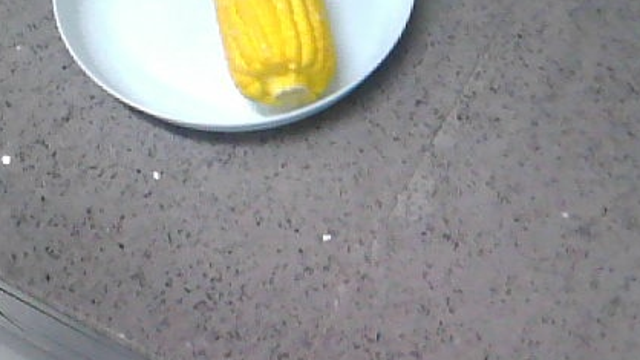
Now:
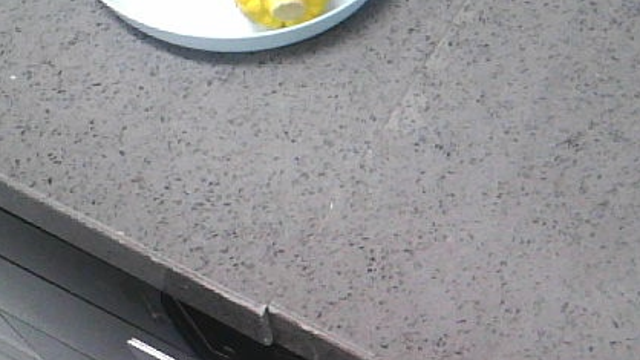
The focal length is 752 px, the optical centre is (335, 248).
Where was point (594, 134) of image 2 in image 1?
[608, 221]
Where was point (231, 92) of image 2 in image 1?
[232, 175]
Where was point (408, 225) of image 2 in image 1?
[414, 325]
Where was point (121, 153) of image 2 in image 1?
[120, 246]
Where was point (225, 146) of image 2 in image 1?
[227, 236]
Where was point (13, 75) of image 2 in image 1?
[5, 157]
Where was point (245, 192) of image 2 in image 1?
[248, 289]
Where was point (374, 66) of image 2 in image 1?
[380, 144]
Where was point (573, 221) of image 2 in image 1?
[583, 320]
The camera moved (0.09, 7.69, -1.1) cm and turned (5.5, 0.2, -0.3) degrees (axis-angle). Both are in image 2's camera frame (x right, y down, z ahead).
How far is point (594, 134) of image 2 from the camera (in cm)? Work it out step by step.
In image 1: (608, 221)
Lens distortion: small
With the camera's turn undone = (608, 221) rotated by (-5.5, -0.2, 0.3) degrees = (605, 295)
Disparity in y = 295 − 134 = 161 px
Pixels from centre = 295 − 248 = 47 px
Depth = (focal length × move down − pixels from centre × move ahead) / disparity = (752 × 7.69 − 47 × (-1.1)) / 161 = (5782.88 − (-51.7)) / 161 = 5834.58 / 161 = 36.2 cm
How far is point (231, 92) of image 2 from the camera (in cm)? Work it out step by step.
In image 1: (232, 175)
Lens distortion: small
With the camera's turn undone = (232, 175) rotated by (-5.5, -0.2, 0.3) degrees = (230, 247)
Disparity in y = 247 − 92 = 155 px
Pixels from centre = 247 − 248 = -1 px
Depth = (focal length × move down − pixels from centre × move ahead) / disparity = (752 × 7.69 − (-1) × (-1.1)) / 155 = (5782.88 − 1.1) / 155 = 5781.78 / 155 = 37.3 cm
